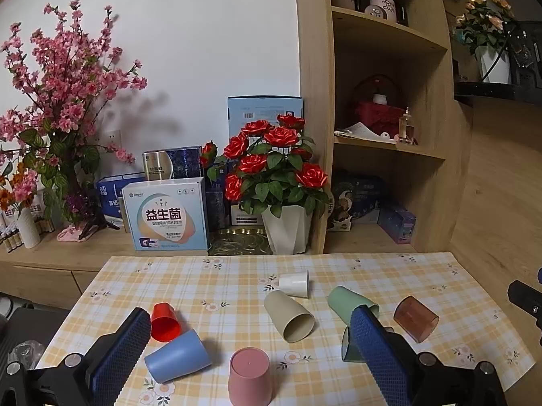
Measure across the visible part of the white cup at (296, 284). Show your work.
True span ≈ 7.1 cm
Edge pixels: (278, 284), (309, 284)
Span in the image = 309 - 278 = 31 px
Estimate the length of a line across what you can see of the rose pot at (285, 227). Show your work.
True span ≈ 13.3 cm
Edge pixels: (266, 232), (309, 228)
Span in the image = √((309 - 266)² + (232 - 228)²) = 43 px
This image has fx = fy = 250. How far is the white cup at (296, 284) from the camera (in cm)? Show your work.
Depth = focal length × true span / span in the image = 250 × 7.1 / 31 = 57.3 cm
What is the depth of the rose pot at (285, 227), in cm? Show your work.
Depth = focal length × true span / span in the image = 250 × 13.3 / 43 = 77.3 cm
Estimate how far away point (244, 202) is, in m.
0.664
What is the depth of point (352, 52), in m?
0.708
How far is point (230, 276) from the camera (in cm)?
65.6
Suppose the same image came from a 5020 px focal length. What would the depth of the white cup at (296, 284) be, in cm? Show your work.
Depth = focal length × true span / span in the image = 5020 × 7.1 / 31 = 1149.7 cm
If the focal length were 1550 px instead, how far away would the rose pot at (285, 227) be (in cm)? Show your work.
Depth = focal length × true span / span in the image = 1550 × 13.3 / 43 = 479.4 cm
